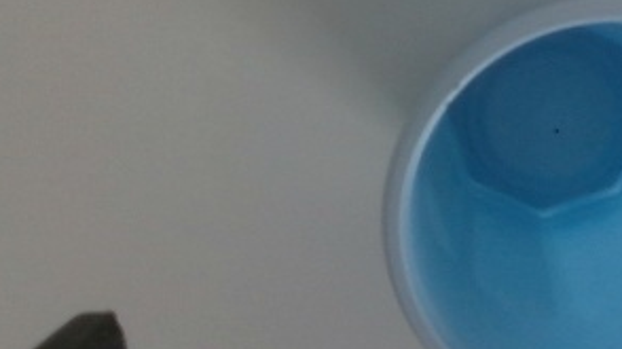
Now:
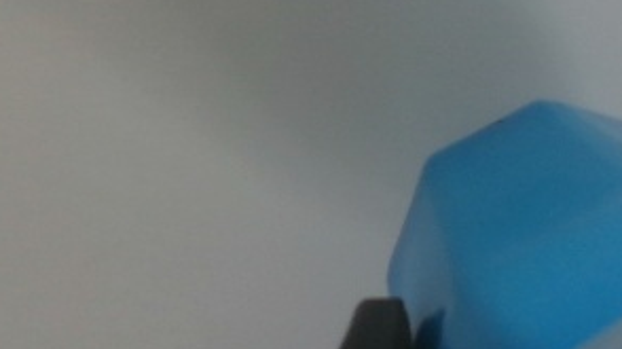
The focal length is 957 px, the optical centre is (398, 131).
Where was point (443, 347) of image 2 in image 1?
on the gripper
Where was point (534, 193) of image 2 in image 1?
[540, 89]
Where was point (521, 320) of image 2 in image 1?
[532, 181]
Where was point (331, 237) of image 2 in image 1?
[392, 122]
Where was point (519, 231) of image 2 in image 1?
[530, 116]
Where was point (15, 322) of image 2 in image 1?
[166, 188]
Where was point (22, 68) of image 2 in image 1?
out of view
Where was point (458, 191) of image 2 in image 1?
[483, 85]
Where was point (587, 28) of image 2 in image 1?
out of view
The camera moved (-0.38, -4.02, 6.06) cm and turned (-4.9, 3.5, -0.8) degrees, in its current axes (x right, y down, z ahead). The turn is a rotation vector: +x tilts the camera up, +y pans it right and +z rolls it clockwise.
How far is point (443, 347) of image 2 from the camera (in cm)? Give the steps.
Match in image 1: it moves with the camera, so can't triangulate
Depth by eye ≈ 10.4 cm
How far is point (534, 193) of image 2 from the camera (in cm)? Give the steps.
Match in image 1: (540, 89)
Lens distortion: small
Without the rotation = (540, 89) rotated by (4.9, -3.5, 0.8) degrees = (483, 9)
Shift in y = 9 − 193 = -184 px
Pixels from centre = 9 − 131 = -122 px
Depth = (focal length × move down − pixels from centre × move ahead) / shift = (957 × (-4.02) − (-122) × 6.06) / (-184) = (-3847.14 − (-739.32)) / (-184) = -3107.82 / (-184) = 16.9 cm
